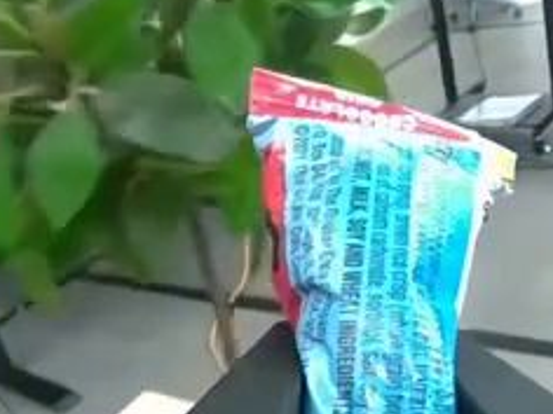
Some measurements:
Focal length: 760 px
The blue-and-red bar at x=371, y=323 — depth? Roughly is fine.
about 9 cm

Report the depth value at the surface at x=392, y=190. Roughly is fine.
about 9 cm

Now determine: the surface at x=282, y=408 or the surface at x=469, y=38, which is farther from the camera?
the surface at x=469, y=38

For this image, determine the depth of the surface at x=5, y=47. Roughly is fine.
about 26 cm

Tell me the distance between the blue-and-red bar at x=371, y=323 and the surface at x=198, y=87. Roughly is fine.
about 19 cm

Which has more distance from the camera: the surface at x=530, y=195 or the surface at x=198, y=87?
the surface at x=530, y=195

